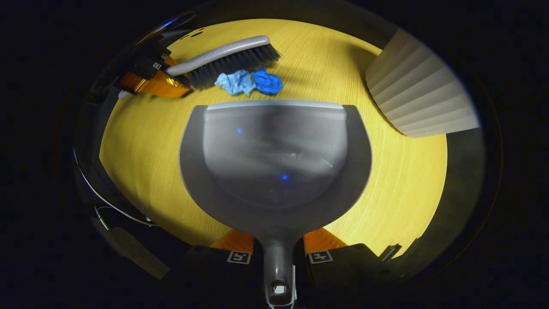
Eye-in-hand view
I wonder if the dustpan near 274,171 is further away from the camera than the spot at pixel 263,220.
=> yes
